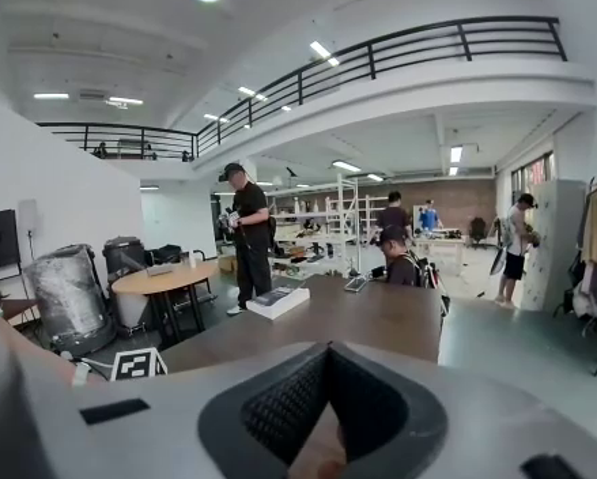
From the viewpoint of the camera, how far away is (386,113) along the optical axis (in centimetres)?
211.2

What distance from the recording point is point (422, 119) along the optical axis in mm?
2471

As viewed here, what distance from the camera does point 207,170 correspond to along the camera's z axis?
16.233 feet

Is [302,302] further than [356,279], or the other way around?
[356,279]

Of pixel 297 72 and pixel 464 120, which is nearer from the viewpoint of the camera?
pixel 464 120

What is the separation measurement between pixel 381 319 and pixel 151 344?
2.332 metres

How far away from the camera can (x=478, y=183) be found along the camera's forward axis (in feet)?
14.255

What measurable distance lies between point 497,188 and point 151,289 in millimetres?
7188

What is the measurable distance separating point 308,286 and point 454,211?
5.853 meters

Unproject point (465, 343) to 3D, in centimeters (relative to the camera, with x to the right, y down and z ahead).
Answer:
(160.3, 102.2, 147.3)

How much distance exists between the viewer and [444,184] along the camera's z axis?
497.5 cm

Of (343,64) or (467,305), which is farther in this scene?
(343,64)

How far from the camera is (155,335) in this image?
2018mm

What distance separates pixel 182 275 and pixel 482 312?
3380 mm

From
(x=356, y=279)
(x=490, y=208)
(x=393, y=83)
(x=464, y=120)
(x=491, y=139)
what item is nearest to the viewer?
(x=356, y=279)

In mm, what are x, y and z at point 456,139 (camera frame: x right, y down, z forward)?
(2886, -1935, 2986)

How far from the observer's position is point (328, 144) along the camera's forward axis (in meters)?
3.553

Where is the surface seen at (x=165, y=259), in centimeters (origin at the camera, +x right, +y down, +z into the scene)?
(-200.9, 27.9, 288.4)

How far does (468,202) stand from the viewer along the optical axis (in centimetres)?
457.4

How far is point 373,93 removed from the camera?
2.092 meters

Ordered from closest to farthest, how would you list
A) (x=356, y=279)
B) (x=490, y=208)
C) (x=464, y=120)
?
(x=356, y=279), (x=464, y=120), (x=490, y=208)

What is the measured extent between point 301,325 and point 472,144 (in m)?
4.054

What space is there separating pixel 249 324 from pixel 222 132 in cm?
535.4
